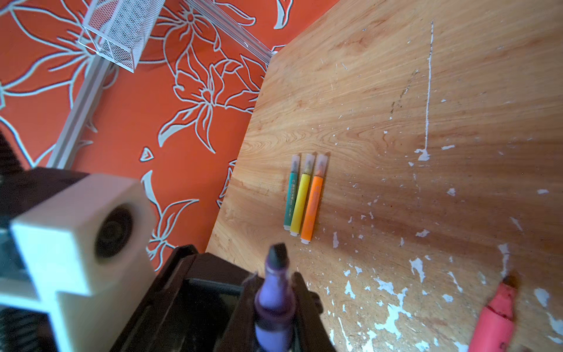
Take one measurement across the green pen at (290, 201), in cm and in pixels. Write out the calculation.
Physical size ≈ 13.7 cm
Edges: (287, 230), (296, 154)
Size in pixels = √((296 − 287)² + (230 − 154)²) = 77 px
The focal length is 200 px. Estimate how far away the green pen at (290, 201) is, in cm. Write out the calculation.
Distance from the camera = focal length × physical size / size in pixels = 200 × 13.7 / 77 = 35.6 cm
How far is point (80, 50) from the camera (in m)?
0.508
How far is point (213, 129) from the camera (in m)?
0.691
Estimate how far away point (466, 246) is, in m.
0.164
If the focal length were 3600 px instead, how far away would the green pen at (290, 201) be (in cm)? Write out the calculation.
Distance from the camera = focal length × physical size / size in pixels = 3600 × 13.7 / 77 = 640.5 cm
